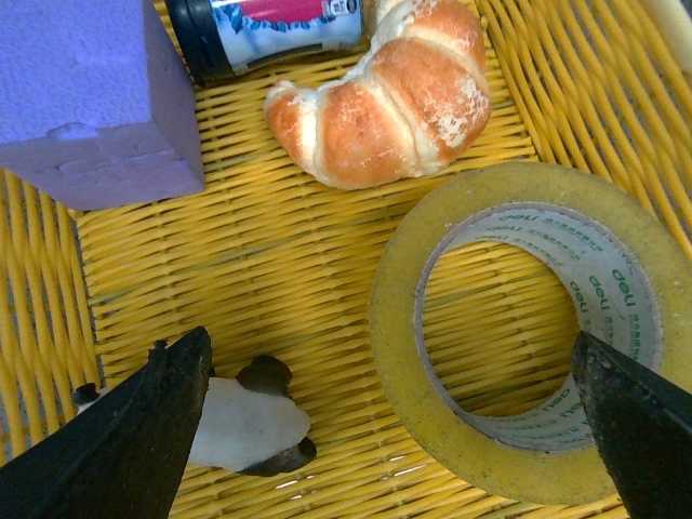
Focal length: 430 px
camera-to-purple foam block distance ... 138 mm.
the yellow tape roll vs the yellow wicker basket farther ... The yellow wicker basket.
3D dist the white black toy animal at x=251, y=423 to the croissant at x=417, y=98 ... 126 mm.
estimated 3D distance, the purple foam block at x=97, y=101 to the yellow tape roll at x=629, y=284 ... 189 mm.
